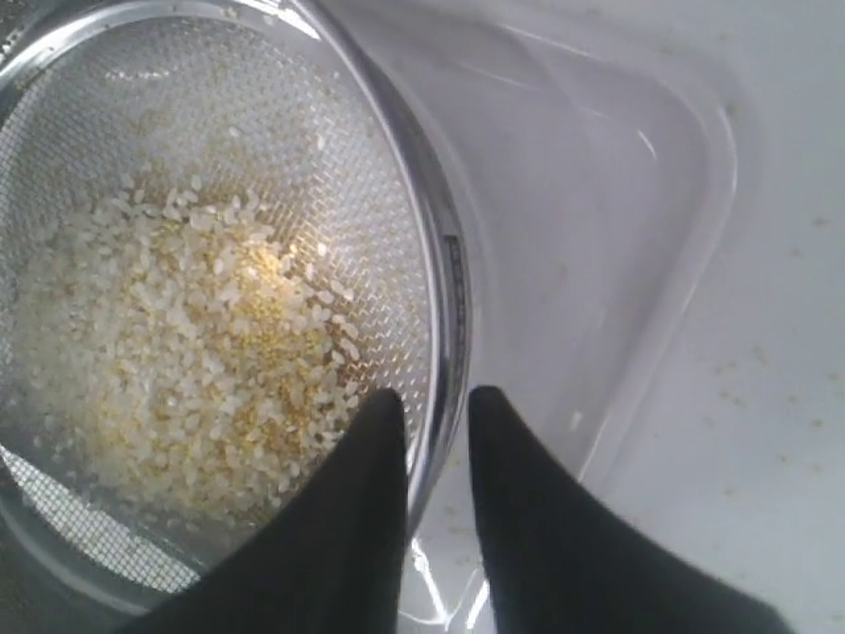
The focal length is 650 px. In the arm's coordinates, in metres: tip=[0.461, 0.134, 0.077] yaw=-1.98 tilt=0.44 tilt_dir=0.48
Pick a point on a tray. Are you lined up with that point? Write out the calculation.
Tray: pixel (621, 197)
Spot straight below the gripper: (488, 391)
Error right in the picture ≈ 0.032 m
Error up in the picture ≈ 0.052 m
Picture right, in the arm's axes = (cos(yaw), sin(yaw)) = (cos(-1.98), sin(-1.98)) = (-0.398, -0.917)
Picture up, in the arm's axes = (-sin(yaw), cos(yaw)) = (0.917, -0.398)
Move = error right × picture right + error up × picture up = 0.032 × (-0.398, -0.917) + 0.052 × (0.917, -0.398) = (0.035, -0.050) m
Target = tip + move = (0.461, 0.134) + (0.035, -0.050) = (0.496, 0.084) m
Length of the move = √(0.035² + (-0.050)²) = 0.061 m
Lined up (within 0.02 m)? 0.061 ≥ 0.02, so no
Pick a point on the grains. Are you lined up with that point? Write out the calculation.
Grains: pixel (185, 358)
Spot straight below the gripper: (488, 391)
Error right in the picture ≈ -0.088 m
Error up in the picture ≈ 0.003 m
Picture right, in the arm's axes = (cos(yaw), sin(yaw)) = (cos(-1.98), sin(-1.98)) = (-0.398, -0.917)
Picture up, in the arm's axes = (-sin(yaw), cos(yaw)) = (0.917, -0.398)
Move = error right × picture right + error up × picture up = -0.088 × (-0.398, -0.917) + 0.003 × (0.917, -0.398) = (0.038, 0.080) m
Target = tip + move = (0.461, 0.134) + (0.038, 0.080) = (0.499, 0.214) m
Length of the move = √(0.038² + 0.080²) = 0.089 m
Lined up (within 0.02 m)? 0.089 ≥ 0.02, so no
